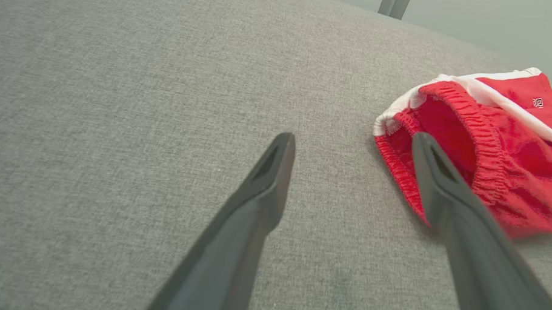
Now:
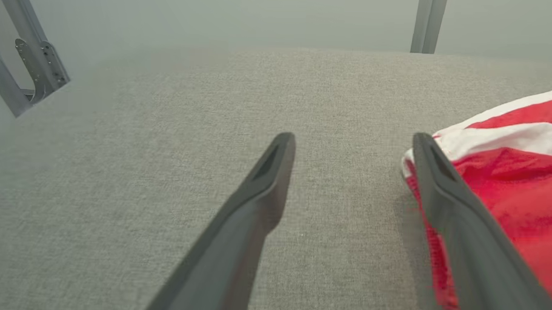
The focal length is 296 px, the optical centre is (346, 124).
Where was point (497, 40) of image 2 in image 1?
[460, 26]
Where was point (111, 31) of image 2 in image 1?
out of view
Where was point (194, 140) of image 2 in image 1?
[103, 44]
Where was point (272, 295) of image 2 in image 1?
[169, 232]
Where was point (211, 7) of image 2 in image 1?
out of view
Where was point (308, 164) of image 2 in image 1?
[241, 96]
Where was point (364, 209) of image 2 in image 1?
[297, 153]
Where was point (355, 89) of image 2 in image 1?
[312, 31]
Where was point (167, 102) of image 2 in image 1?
out of view
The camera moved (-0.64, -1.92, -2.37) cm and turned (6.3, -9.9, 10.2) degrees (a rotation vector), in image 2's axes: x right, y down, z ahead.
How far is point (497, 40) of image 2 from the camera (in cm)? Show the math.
Same point in image 1: (460, 26)
Lens distortion: small
Without the rotation = (460, 26) rotated by (-6.3, 9.9, -10.2) degrees = (500, 31)
Disparity in y = 31 − 40 = -9 px, too small to triangulate
Estimated depth ≈ 77.6 cm
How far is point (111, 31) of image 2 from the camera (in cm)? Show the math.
Same point in image 1: out of view, so can't triangulate
Estimated depth ≈ 75.2 cm
